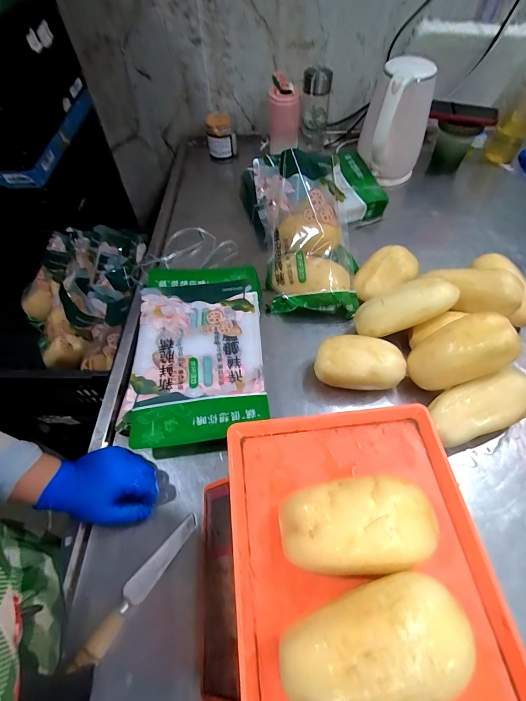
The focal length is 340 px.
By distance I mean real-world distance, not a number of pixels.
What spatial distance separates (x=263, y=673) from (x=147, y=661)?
182 mm

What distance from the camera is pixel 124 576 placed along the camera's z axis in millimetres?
421

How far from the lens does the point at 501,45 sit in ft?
2.615

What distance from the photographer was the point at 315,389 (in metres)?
0.568

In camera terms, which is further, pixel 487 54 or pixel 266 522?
pixel 487 54

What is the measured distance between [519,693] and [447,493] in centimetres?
15.1

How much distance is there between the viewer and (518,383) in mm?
476

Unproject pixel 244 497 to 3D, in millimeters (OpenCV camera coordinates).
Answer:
(-19, 156, 363)

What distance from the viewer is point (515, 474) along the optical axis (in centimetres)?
48.5

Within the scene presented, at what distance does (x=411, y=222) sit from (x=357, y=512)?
0.752m

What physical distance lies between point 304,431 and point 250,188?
2.010ft

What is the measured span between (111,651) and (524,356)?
742 mm

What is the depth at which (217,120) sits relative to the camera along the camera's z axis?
3.044ft

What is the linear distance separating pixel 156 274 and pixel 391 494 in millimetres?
549

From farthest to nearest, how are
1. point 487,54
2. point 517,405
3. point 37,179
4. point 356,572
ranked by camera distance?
point 487,54 → point 37,179 → point 517,405 → point 356,572

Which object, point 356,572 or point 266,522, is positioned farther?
point 266,522

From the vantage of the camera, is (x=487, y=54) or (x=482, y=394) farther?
(x=487, y=54)

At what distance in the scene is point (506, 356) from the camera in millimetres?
461

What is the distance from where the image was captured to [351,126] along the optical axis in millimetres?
1024

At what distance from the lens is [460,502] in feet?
1.148

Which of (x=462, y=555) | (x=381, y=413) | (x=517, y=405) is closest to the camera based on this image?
(x=462, y=555)

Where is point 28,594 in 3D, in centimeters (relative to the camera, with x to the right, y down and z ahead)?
(-22.4, 23.3, 32.6)

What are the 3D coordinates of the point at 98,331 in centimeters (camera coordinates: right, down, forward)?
(-34.0, -3.9, 70.8)
